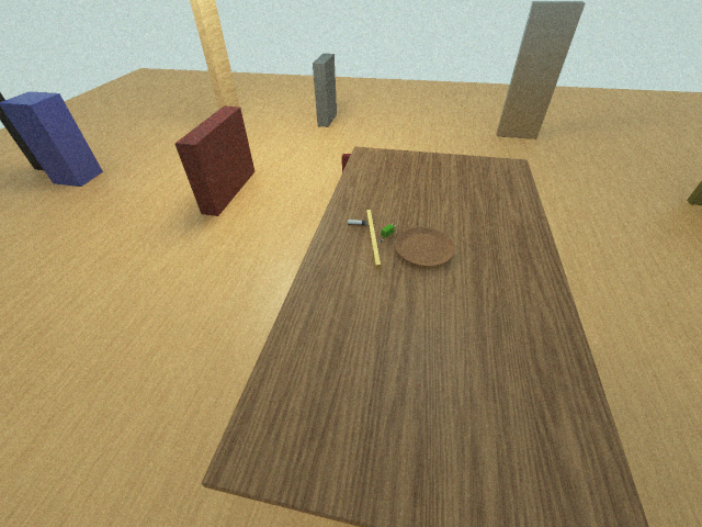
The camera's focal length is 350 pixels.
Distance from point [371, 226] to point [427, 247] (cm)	20
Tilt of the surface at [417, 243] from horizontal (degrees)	0
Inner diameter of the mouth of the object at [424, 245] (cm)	19
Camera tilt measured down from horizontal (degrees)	43
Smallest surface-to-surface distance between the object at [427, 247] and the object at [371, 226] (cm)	6
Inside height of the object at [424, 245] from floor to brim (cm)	1
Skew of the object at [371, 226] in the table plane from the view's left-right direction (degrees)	86
